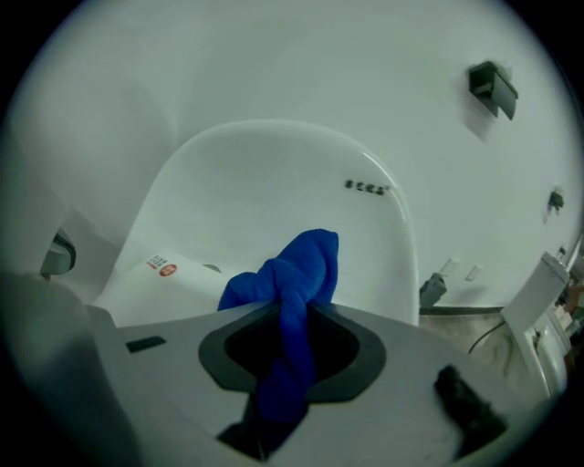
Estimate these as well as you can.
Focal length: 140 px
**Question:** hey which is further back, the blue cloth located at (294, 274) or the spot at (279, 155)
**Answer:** The spot at (279, 155) is more distant.

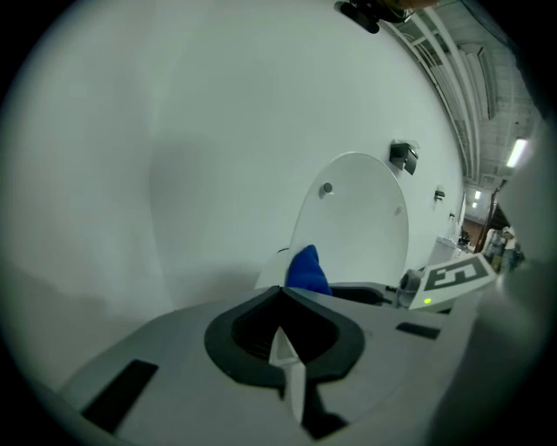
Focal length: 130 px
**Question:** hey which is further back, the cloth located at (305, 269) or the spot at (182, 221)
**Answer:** The spot at (182, 221) is more distant.

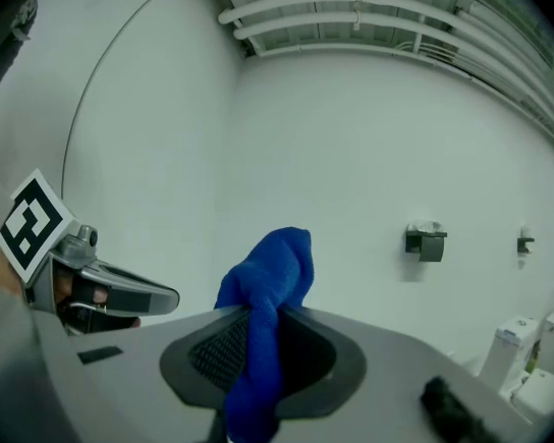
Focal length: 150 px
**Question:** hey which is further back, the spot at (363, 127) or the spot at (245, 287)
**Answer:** The spot at (363, 127) is more distant.

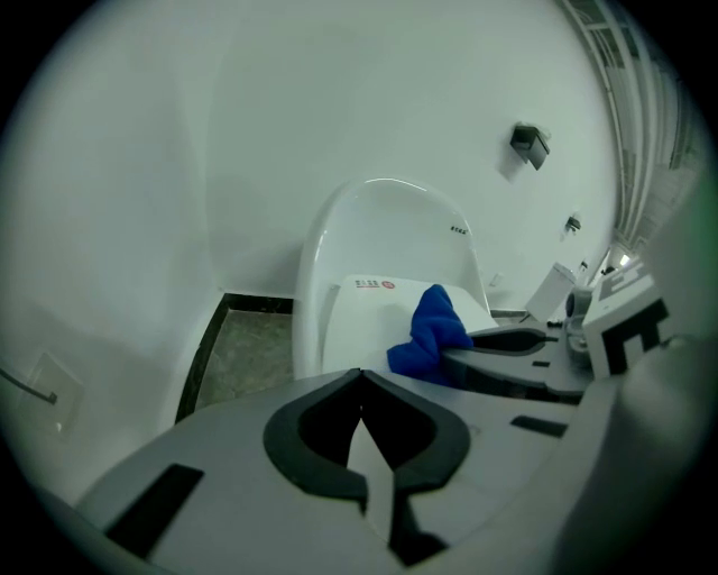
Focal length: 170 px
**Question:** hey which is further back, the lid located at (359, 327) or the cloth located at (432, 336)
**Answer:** The lid is more distant.

